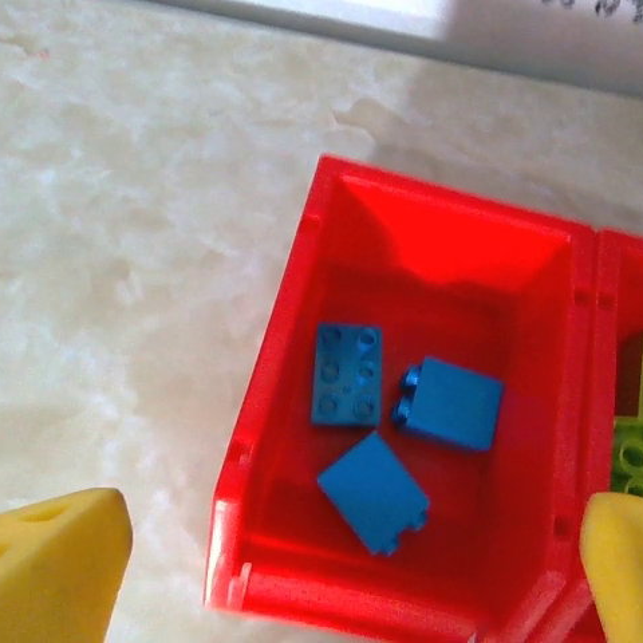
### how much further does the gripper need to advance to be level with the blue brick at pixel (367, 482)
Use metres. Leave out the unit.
0.099

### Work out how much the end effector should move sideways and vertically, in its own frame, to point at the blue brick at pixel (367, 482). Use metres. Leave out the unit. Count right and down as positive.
(0.005, 0.083)

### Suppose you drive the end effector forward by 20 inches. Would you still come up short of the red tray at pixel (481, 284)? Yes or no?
No.

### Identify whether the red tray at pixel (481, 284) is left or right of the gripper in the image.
right

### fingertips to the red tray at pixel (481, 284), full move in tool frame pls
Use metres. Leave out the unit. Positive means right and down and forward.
(0.063, 0.025, 0.177)

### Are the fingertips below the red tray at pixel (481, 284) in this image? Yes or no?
Yes.

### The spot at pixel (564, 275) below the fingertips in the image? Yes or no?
No.

